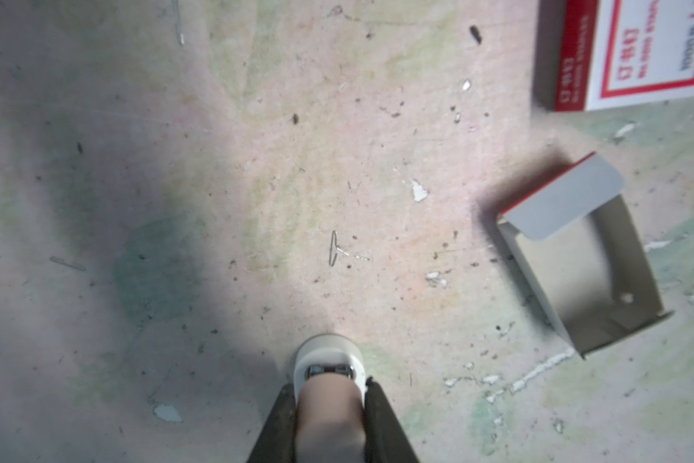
Q: If the left half of the photo were blacked out, could you still see the grey tray near [576, 255]?
A: yes
Q: If only the right half of the picture were kept, would the grey tray near [576, 255] be cropped out?
A: no
